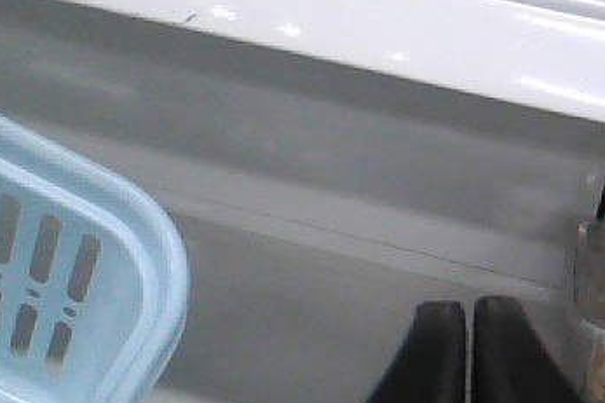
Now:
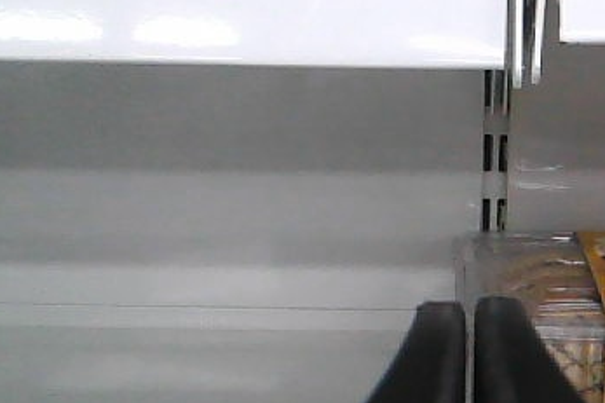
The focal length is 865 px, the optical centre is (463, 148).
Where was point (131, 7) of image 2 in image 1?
[342, 7]
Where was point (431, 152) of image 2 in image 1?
[564, 130]
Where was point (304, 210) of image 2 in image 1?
[428, 159]
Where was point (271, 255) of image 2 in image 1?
[388, 195]
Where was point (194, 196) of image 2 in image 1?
[328, 124]
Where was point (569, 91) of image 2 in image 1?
out of view
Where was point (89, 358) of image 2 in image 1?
[207, 254]
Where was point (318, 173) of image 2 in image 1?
[449, 127]
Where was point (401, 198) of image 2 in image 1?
[525, 168]
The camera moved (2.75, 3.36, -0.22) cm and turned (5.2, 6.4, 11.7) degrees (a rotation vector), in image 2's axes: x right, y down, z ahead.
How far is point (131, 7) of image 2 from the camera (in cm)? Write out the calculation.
Match in image 1: (342, 7)
Lens distortion: small
Corrected for the turn = (342, 7) rotated by (-5.2, -6.4, -11.7) degrees = (225, 121)
Disparity in y = 121 - 7 = 114 px
Pixels from centre = 121 - 148 = -27 px
Depth = (focal length × move down - pixels from centre × move ahead) / disparity = (865 × 3.36 - (-27) × (-0.22)) / 114 = (2906.4 - 5.94) / 114 = 2900.46 / 114 = 25.4 cm
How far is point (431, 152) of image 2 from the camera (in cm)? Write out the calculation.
Match in image 1: (564, 130)
Lens distortion: small
Corrected for the turn = (564, 130) rotated by (-5.2, -6.4, -11.7) degrees = (470, 198)
Disparity in y = 198 - 152 = 46 px
Pixels from centre = 198 - 148 = 50 px
Depth = (focal length × move down - pixels from centre × move ahead) / disparity = (865 × 3.36 - 50 × (-0.22)) / 46 = (2906.4 - (-11)) / 46 = 2917.4 / 46 = 63.4 cm
